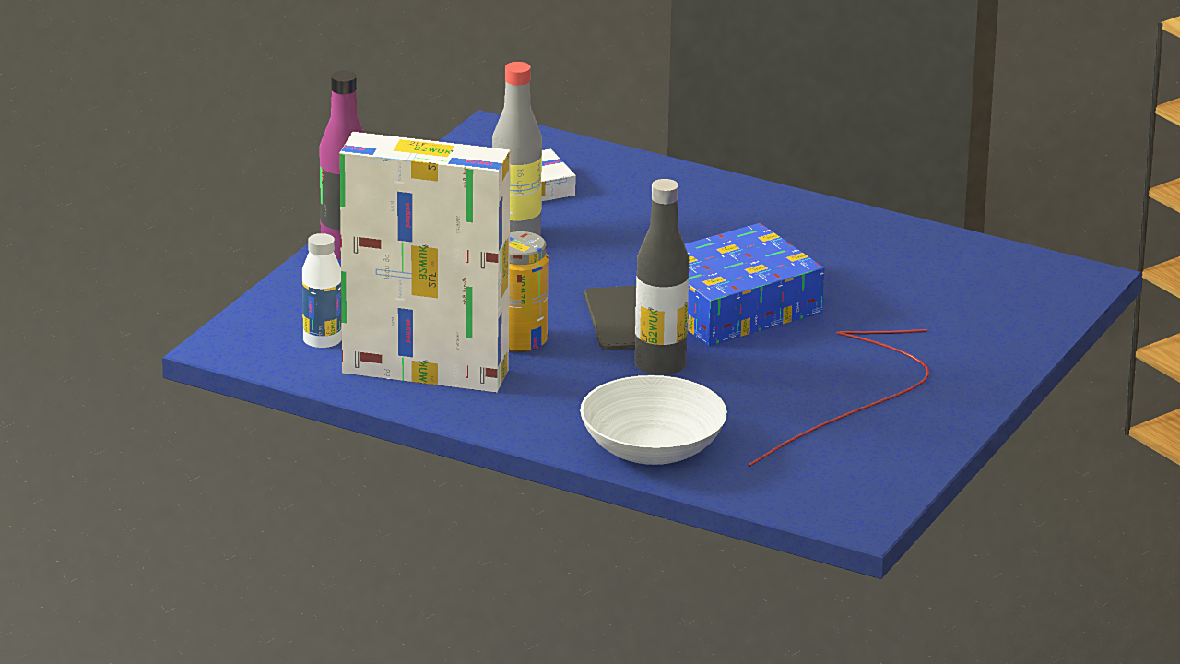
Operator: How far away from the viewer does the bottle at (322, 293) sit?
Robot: ~17.5 ft
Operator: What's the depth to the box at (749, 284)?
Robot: ~17.7 ft
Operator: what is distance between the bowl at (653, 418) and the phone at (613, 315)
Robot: ~0.8 ft
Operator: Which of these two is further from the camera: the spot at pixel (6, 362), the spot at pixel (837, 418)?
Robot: The spot at pixel (6, 362)
